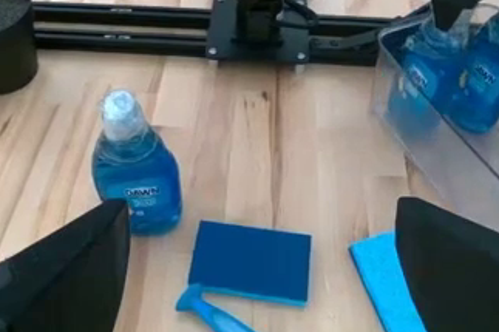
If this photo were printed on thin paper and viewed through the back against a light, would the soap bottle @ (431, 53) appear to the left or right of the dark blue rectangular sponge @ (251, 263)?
left
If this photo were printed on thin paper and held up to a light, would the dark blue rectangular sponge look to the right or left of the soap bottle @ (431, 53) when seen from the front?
left
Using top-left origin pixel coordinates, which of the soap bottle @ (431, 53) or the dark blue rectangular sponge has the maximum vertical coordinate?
the dark blue rectangular sponge
